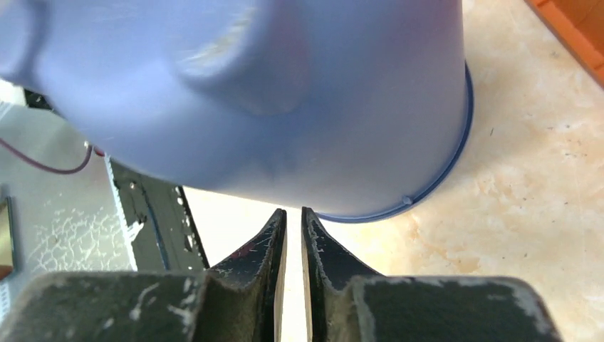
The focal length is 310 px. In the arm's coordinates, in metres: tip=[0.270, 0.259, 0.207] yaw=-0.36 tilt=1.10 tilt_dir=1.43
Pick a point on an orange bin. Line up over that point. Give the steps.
Orange bin: pixel (573, 17)
Spot straight below the gripper: (371, 224)
Error right in the image ≈ 0.188 m
Error up in the image ≈ 0.176 m
Image right, in the arm's axes = (cos(yaw), sin(yaw)) = (cos(-0.36), sin(-0.36)) = (0.936, -0.352)
Image up, in the arm's axes = (-sin(yaw), cos(yaw)) = (0.352, 0.936)
Move = error right × image right + error up × image up = 0.188 × (0.936, -0.352) + 0.176 × (0.352, 0.936) = (0.238, 0.099) m
Goal = tip + move = (0.270, 0.259) + (0.238, 0.099) = (0.508, 0.358) m
Length of the move = √(0.238² + 0.099²) = 0.258 m
Lined up before the move (within 0.02 m)? 0.258 ≥ 0.02, so no
